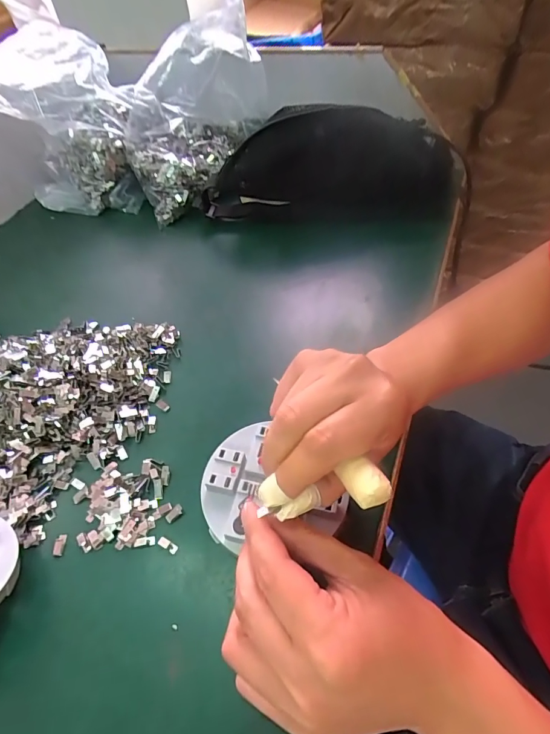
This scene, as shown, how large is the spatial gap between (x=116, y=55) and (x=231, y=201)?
32.3 centimetres

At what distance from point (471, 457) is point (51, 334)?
1.582ft

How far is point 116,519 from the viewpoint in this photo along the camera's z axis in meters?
0.298

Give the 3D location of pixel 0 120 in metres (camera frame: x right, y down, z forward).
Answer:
(-0.359, -0.323, 0.543)

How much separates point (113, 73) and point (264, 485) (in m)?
0.754

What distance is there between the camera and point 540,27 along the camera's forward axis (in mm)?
926

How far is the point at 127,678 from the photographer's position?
0.242 meters

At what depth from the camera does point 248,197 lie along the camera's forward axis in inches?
20.37

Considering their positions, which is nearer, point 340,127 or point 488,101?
point 340,127

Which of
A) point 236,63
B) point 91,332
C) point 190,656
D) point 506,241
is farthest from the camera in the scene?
point 506,241

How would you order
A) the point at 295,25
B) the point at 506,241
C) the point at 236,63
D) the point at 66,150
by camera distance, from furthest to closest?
1. the point at 295,25
2. the point at 506,241
3. the point at 66,150
4. the point at 236,63

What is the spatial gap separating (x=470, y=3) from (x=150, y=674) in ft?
4.260

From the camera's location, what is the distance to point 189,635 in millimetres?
253

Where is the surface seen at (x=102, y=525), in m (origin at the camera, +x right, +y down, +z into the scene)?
(-0.123, 0.113, 0.297)

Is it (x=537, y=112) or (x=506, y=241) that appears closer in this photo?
(x=537, y=112)

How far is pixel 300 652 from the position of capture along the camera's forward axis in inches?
7.14

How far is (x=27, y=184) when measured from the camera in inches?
24.13

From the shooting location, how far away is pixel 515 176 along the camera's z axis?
44.41 inches

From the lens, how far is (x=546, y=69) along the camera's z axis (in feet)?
3.183

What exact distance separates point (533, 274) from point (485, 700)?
309mm

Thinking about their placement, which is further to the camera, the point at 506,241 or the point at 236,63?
the point at 506,241

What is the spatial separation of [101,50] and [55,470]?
0.592 meters

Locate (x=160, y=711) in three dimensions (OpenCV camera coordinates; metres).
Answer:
(-0.064, 0.193, 0.232)
